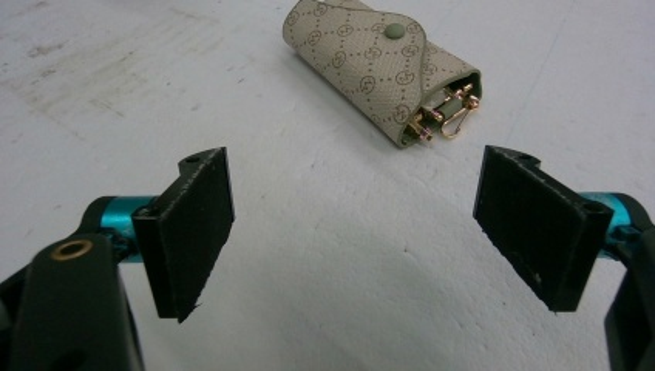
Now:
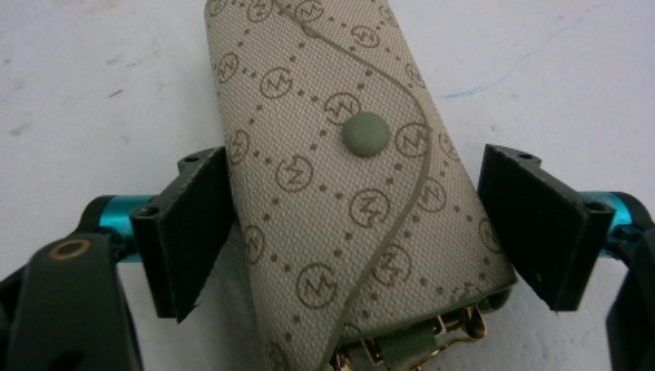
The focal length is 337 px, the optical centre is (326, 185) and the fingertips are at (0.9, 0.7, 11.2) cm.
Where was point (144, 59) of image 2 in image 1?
[247, 64]
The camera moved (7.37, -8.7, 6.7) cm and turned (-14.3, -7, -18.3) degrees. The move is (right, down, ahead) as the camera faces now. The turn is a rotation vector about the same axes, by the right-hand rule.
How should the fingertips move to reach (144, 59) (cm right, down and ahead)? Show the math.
In image 1: (247, 64)
Lens distortion: small
Corrected for the turn = (247, 64) rotated by (14.3, 7, 18.3) degrees = (342, -54)
Parallax in x = 342 − 144 = 198 px
Pixels from centre = 342 − 326 = 16 px
Depth = (focal length × move right − pixels from centre × move ahead) / parallax = (337 × 7.37 − 16 × 6.7) / 198 = (2483.69 − 107.2) / 198 = 2376.49 / 198 = 12.0 cm
Right of the camera = (x − centre x) × depth / focal length = (144 − 326) × 12.0 / 337 = -6.5 cm
Down from the camera = (y − centre y) × depth / focal length = (59 − 185) × 12.0 / 337 = -4.5 cm
From the fingertips = (right, down, depth) − fingertips = (-6.5, -4.5, 12.0) − (0.9, 0.7, 11.2) = (-7.4, -5.2, 0.8) cm
Would the fingertips close on that exact spot? no
